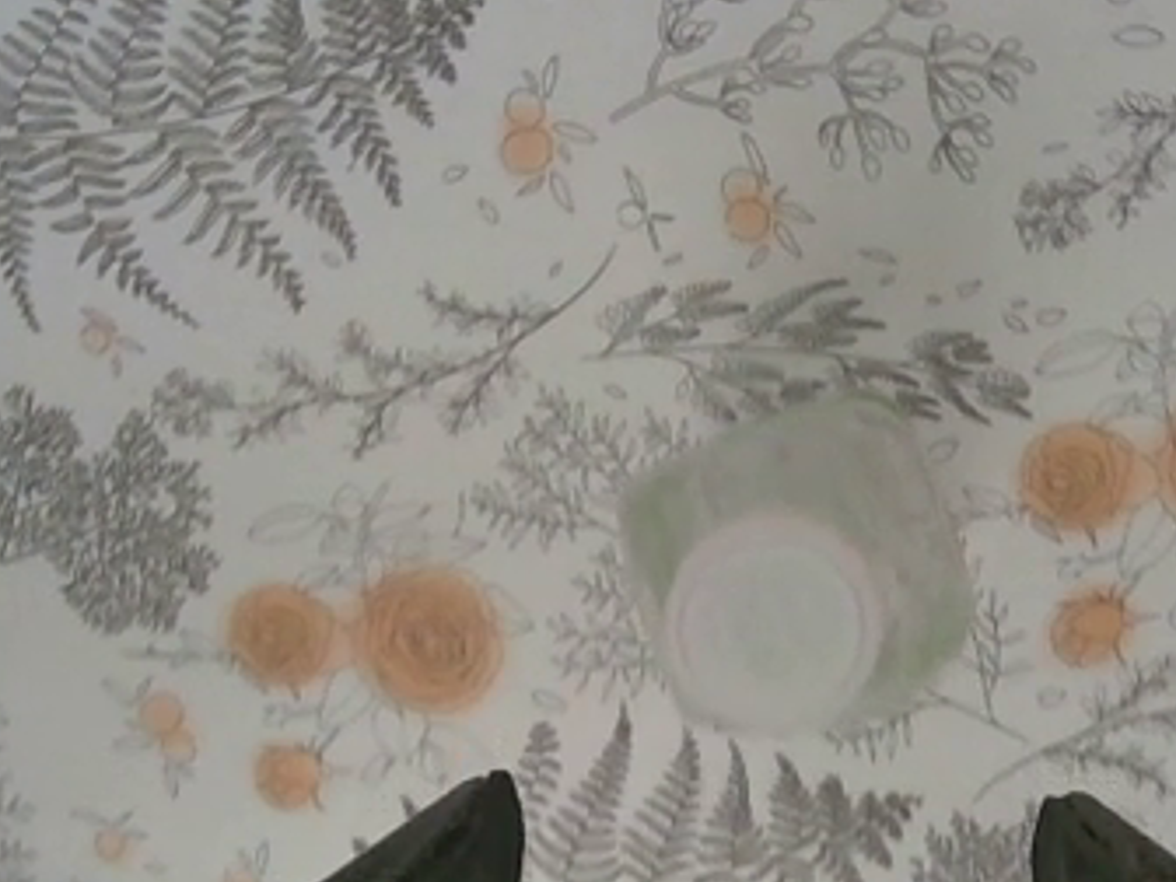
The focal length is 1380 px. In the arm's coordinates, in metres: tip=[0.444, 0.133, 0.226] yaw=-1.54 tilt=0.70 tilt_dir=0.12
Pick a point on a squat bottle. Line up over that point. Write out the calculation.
Squat bottle: at (792, 572)
Going straight down, the gripper lands at: (810, 701)
Gap right in the picture ≈ -0.002 m
Gap up in the picture ≈ 0.019 m
Picture right, in the arm's axes = (cos(yaw), sin(yaw)) = (cos(-1.54), sin(-1.54)) = (0.031, -1.000)
Picture up, in the arm's axes = (-sin(yaw), cos(yaw)) = (1.000, 0.031)
Move = gap right · picture right + gap up · picture up = -0.002 · (0.031, -1.000) + 0.019 · (1.000, 0.031) = (0.019, 0.003) m
New position = tip + move = (0.444, 0.133) + (0.019, 0.003) = (0.463, 0.136) m
Length of the move = √(0.019² + 0.003²) = 0.019 m
Lined up to begin with (within 0.02 m)? 0.019 < 0.02, so yes
